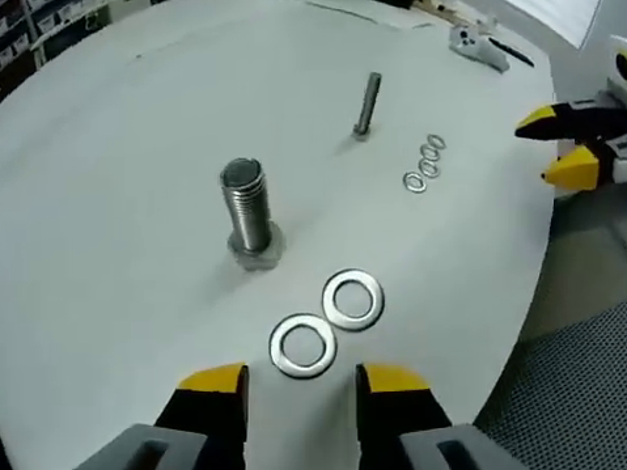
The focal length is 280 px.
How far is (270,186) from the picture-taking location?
0.623 feet

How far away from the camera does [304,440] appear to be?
0.11m

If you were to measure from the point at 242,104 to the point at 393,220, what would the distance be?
0.18m

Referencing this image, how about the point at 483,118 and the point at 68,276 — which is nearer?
the point at 68,276

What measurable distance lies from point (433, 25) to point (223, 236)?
2.334 feet

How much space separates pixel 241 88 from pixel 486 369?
32.4 centimetres

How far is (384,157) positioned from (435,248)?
3.30 inches

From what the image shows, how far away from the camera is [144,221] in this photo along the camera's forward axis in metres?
0.17

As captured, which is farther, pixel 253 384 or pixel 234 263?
pixel 234 263

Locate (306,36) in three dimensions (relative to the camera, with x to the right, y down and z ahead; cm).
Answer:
(-0.6, -30.8, 34.8)

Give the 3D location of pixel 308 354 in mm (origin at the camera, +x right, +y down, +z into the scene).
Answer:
(-2, 63, 137)

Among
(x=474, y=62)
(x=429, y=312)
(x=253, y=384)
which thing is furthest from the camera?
(x=474, y=62)

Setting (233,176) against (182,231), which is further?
(182,231)

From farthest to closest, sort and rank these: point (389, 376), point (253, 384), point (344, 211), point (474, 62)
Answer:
point (474, 62) → point (344, 211) → point (253, 384) → point (389, 376)

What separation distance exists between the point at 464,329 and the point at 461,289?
0.03 metres

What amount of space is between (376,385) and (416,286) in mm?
90

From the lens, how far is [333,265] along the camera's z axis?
16.4 centimetres

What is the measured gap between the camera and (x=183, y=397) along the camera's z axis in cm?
6.3

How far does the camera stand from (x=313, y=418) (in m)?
0.12

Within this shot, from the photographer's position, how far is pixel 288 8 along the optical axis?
44.9 cm

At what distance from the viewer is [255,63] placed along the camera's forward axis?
0.943 ft

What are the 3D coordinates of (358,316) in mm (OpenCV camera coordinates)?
(25, 45, 149)

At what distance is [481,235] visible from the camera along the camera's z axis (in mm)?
184
